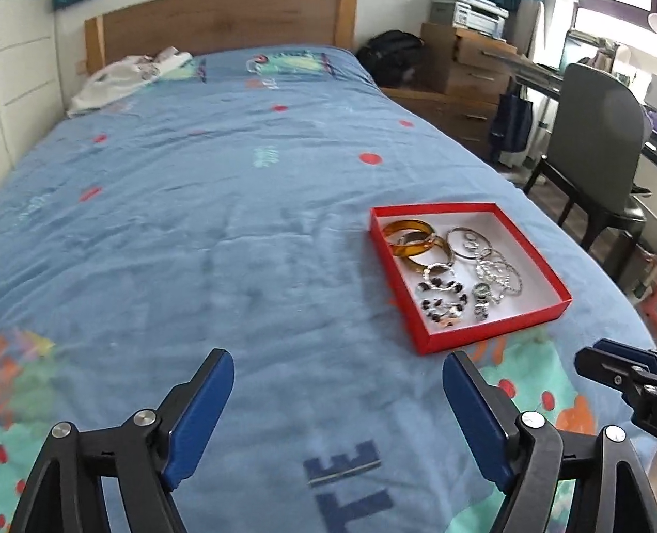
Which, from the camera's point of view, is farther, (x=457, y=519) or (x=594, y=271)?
(x=594, y=271)

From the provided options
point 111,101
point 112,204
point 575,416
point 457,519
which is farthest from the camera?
point 111,101

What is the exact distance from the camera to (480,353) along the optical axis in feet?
0.958

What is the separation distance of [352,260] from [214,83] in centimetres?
109.9

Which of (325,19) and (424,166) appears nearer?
(424,166)

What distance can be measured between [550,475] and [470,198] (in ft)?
1.700

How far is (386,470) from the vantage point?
0.213 metres

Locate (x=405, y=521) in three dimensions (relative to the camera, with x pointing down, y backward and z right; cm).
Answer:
(19.9, -18.4, 5.8)

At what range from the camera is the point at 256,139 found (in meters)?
0.639

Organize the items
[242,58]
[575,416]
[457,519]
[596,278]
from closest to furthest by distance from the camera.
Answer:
[457,519]
[575,416]
[596,278]
[242,58]

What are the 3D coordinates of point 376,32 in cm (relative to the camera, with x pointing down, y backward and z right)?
(-139.6, -150.5, 27.6)

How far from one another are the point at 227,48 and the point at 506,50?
1579 millimetres

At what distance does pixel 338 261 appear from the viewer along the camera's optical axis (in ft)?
1.221

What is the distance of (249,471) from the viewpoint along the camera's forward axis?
0.207 m

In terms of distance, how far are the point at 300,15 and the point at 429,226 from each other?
1.635 metres

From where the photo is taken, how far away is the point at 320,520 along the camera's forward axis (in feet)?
0.605

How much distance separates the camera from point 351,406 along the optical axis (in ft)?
0.832

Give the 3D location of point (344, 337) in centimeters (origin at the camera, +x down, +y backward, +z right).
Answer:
(6.8, -29.8, 1.5)

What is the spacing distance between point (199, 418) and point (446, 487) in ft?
0.749

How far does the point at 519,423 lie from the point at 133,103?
134.1 centimetres

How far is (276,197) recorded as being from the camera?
0.468 meters

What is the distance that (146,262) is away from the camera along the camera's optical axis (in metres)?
0.357

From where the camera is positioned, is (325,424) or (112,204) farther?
(112,204)
